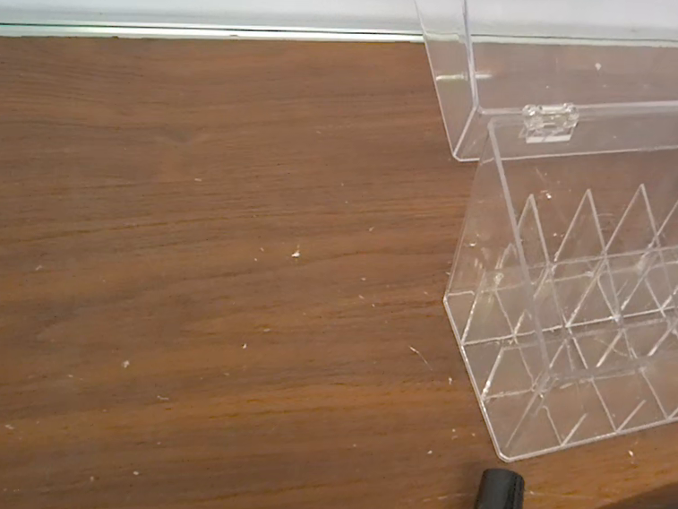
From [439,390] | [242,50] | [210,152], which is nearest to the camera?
[439,390]

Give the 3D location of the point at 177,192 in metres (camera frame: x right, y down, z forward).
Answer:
(-0.080, -0.027, 0.344)

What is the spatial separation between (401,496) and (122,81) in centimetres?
28.2

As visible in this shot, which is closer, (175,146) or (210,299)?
(210,299)

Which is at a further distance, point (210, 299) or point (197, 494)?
point (210, 299)

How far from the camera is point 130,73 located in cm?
40.2

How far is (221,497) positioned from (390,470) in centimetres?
6.8

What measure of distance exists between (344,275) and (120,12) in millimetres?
240

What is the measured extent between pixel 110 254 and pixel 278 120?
127 mm

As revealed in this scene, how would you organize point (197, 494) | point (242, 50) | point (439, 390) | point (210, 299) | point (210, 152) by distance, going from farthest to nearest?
1. point (242, 50)
2. point (210, 152)
3. point (210, 299)
4. point (439, 390)
5. point (197, 494)

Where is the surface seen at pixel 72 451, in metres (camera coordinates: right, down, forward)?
(-0.102, 0.074, 0.252)

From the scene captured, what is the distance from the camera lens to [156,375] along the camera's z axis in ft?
0.898

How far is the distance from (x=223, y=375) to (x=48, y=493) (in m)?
0.075

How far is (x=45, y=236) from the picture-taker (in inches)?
12.61

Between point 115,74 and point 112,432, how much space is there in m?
0.219

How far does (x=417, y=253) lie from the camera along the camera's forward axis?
326mm

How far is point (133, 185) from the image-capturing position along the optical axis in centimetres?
34.4

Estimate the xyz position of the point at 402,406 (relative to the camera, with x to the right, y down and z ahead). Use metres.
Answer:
(0.030, 0.065, 0.267)

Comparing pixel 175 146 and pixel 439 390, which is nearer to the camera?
pixel 439 390

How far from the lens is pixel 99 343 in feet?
0.930

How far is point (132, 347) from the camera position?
0.282 meters

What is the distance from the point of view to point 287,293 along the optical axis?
1.000 ft

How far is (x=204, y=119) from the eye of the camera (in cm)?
38.2
